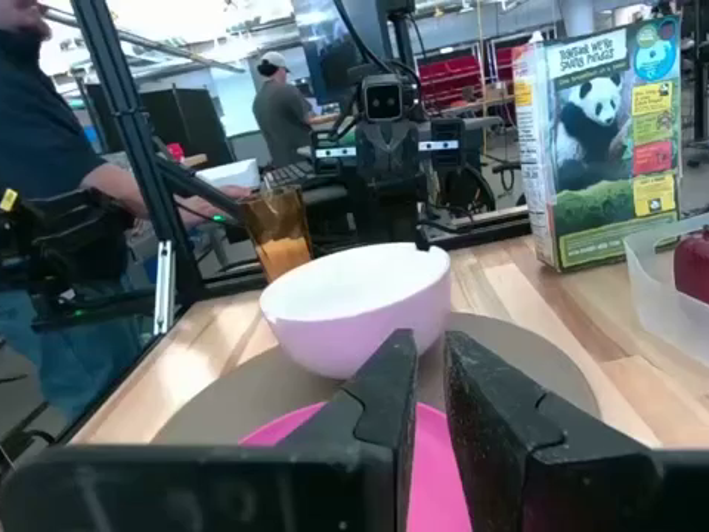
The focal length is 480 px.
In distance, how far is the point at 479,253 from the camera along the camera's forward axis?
0.73m

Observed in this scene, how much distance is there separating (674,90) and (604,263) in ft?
0.70

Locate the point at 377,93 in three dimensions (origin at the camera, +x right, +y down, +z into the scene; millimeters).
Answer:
(29, -211, 588)

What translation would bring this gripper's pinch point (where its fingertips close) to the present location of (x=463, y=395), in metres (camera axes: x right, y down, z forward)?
(0.002, 0.004, -0.021)

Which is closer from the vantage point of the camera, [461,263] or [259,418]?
[259,418]

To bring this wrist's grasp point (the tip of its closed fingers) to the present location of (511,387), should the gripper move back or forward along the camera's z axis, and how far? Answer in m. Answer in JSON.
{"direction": "back", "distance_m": 0.034}

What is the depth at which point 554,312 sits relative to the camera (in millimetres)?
498

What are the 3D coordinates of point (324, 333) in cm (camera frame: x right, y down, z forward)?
(-2.4, 5.4, 39.0)

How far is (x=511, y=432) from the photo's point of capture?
0.209 feet

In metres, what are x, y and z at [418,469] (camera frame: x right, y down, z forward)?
(0.045, 0.141, 0.328)

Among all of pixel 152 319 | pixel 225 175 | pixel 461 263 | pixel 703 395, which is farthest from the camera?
pixel 225 175

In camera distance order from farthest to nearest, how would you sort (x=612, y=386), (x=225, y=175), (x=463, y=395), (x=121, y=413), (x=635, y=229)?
(x=225, y=175) → (x=635, y=229) → (x=121, y=413) → (x=612, y=386) → (x=463, y=395)

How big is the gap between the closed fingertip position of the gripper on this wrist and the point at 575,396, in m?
0.31

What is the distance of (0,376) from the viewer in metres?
3.21

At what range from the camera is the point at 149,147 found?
2.418 feet

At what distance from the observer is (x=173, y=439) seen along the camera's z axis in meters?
0.44

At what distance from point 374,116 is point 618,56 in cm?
28.4

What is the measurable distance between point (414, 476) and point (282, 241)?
411mm

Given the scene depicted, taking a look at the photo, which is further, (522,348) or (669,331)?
(522,348)

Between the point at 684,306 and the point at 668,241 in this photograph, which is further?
the point at 668,241

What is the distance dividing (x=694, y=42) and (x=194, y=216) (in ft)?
16.70

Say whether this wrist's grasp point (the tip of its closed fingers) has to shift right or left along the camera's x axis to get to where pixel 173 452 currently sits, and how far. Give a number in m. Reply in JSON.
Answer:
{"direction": "left", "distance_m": 0.031}

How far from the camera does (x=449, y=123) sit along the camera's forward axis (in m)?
0.58

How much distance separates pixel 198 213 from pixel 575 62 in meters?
0.59

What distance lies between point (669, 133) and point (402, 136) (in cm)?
31.7

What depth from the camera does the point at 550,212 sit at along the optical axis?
56.4 cm

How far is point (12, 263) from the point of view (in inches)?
31.47
